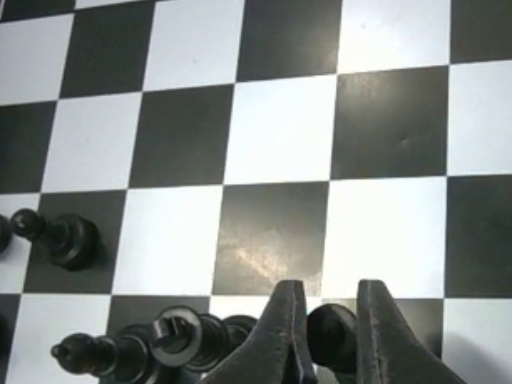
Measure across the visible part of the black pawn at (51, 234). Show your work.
True size ≈ 2.4 cm
Edges: (11, 218), (95, 252)
Apparent size = √((95 − 11)² + (252 − 218)²) = 91 px
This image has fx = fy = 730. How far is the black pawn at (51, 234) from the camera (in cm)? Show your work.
Distance from the camera = focal length × true size / apparent size = 730 × 2.4 / 91 = 19.3 cm
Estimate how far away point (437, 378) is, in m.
0.093
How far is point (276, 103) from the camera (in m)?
0.208
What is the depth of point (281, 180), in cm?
20.0
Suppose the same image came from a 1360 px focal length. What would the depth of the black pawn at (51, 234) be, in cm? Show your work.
Distance from the camera = focal length × true size / apparent size = 1360 × 2.4 / 91 = 35.9 cm
